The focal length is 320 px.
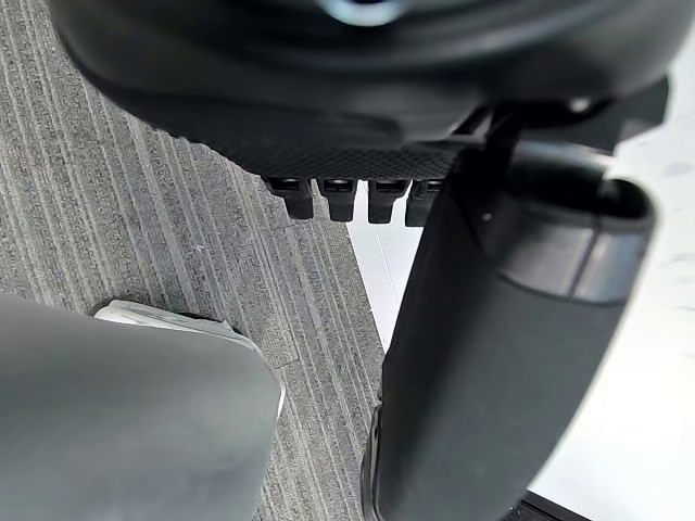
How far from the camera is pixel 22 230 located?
40.6 centimetres

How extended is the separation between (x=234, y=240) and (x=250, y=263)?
0.138 ft

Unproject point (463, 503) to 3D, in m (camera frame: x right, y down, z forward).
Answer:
(0.020, 0.045, 0.064)

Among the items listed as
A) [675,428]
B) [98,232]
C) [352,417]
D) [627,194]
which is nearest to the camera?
[627,194]

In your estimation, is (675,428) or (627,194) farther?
(675,428)

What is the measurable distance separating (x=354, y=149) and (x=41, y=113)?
0.579 metres

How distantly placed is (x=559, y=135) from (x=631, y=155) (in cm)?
23.3

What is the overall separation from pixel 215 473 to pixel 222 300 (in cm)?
35.5

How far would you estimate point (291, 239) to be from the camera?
54.4 centimetres

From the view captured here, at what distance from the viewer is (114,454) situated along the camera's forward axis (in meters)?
0.125

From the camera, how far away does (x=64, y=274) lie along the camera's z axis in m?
0.421

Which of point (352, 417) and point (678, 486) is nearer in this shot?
point (678, 486)

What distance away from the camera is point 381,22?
0.039 m

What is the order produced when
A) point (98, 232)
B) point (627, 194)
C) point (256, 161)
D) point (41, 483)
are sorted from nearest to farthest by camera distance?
point (627, 194), point (256, 161), point (41, 483), point (98, 232)

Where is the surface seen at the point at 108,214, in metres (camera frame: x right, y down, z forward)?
(-0.343, -0.081, 0.440)

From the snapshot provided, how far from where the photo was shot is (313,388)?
532 mm

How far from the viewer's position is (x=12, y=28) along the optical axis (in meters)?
0.407

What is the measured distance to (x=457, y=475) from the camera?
0.061m

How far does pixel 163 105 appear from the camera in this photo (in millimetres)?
49

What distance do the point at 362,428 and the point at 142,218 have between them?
0.470 metres

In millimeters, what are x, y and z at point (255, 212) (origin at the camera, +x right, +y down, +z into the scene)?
(-172, -100, 523)

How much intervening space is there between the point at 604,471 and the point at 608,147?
1.187 ft

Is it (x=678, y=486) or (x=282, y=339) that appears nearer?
(x=678, y=486)
